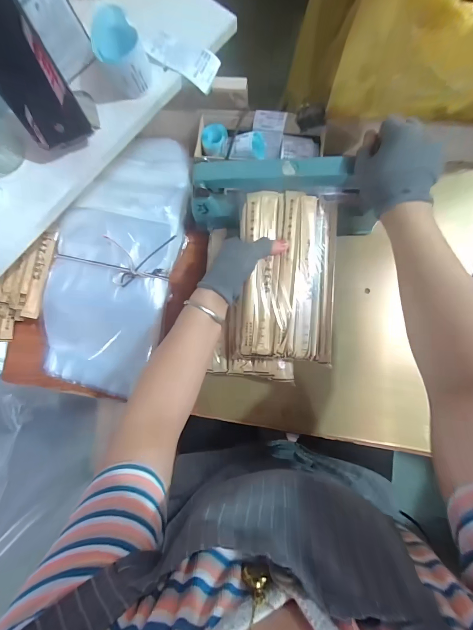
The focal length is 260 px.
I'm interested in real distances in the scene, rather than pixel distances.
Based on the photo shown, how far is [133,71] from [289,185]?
0.259 m

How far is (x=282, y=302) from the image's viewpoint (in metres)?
0.373

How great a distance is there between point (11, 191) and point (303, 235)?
43.8 cm

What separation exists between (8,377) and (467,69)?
0.850 meters

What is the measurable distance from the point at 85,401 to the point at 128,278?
0.388 meters

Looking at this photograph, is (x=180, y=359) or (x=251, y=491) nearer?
(x=251, y=491)

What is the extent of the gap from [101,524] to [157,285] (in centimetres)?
32.0

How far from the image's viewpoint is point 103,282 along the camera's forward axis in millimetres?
438

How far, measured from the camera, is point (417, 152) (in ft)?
0.961

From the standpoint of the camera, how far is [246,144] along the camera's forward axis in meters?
0.413

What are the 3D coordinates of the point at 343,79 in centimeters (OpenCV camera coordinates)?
(15.8, -35.0, 39.2)

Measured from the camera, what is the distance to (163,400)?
0.314 meters

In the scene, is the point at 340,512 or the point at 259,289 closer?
the point at 340,512

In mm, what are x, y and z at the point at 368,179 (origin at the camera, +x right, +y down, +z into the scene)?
(165, -169, 329)

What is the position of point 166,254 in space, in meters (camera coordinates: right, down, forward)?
(-0.118, -0.102, 0.445)

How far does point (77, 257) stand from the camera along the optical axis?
1.452 ft

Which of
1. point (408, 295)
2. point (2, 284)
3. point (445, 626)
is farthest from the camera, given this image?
point (2, 284)

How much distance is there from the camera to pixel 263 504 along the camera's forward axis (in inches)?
10.16

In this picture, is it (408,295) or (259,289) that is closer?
(408,295)

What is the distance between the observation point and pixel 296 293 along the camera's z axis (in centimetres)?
37.4

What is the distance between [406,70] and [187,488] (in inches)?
25.97

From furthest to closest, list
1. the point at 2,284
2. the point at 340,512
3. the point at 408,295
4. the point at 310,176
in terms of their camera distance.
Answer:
the point at 2,284
the point at 310,176
the point at 408,295
the point at 340,512

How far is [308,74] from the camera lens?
2.820ft
